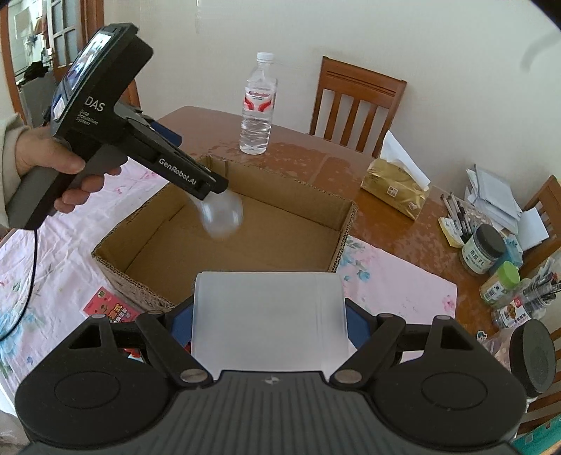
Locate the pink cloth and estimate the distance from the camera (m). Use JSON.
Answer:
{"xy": [393, 280], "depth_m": 0.360}

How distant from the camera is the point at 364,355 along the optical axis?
0.219 ft

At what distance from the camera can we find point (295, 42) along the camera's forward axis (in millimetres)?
954

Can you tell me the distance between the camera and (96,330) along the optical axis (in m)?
0.074

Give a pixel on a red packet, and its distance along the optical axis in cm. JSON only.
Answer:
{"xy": [112, 310], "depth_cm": 27.6}

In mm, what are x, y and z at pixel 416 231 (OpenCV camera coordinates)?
(272, -17, 442)

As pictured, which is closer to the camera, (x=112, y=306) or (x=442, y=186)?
(x=112, y=306)

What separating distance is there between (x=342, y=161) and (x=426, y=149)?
0.807 metres

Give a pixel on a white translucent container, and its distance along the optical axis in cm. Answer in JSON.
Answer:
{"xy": [270, 322], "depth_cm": 11.6}

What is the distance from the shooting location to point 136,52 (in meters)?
0.116

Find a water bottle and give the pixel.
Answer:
(257, 105)

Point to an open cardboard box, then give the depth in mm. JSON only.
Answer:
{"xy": [281, 189], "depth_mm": 392}

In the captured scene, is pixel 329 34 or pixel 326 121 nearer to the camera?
pixel 329 34

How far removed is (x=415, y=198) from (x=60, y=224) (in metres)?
0.654

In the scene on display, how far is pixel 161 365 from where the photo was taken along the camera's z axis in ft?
0.205

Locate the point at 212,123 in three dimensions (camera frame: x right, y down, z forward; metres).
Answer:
(-0.159, -0.309, 0.627)

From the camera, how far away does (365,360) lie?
0.208ft

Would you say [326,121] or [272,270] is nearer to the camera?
[272,270]

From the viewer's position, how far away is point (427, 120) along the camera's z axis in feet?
3.138

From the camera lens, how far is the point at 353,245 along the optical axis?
398 mm

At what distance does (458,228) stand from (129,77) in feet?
1.895
